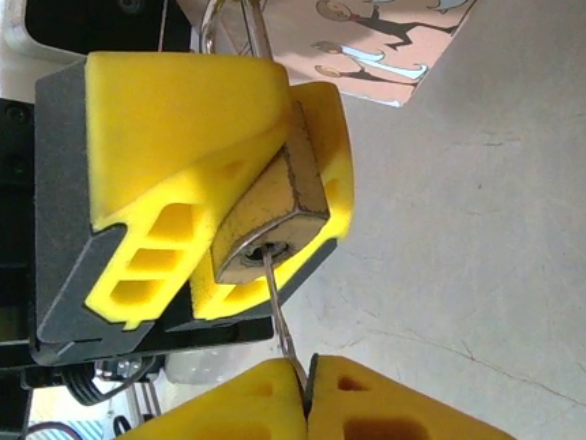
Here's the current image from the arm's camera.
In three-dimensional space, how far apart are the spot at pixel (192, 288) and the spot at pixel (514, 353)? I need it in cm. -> 11.5
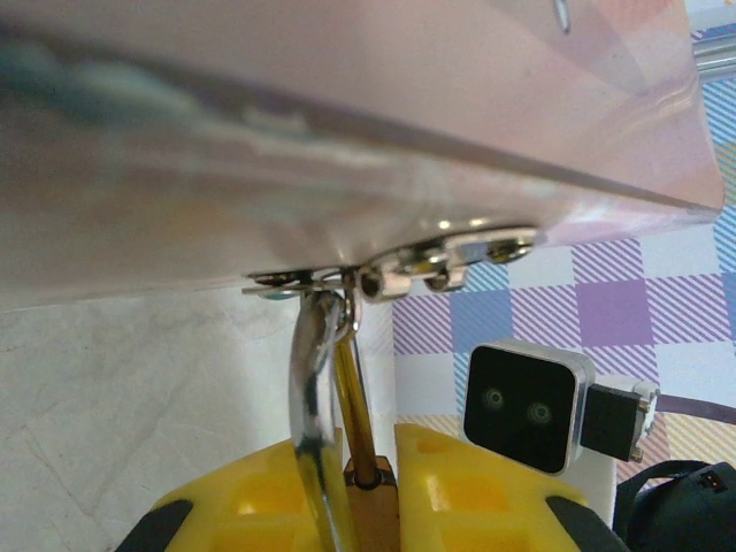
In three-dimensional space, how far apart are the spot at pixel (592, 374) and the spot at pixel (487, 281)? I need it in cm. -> 51.1
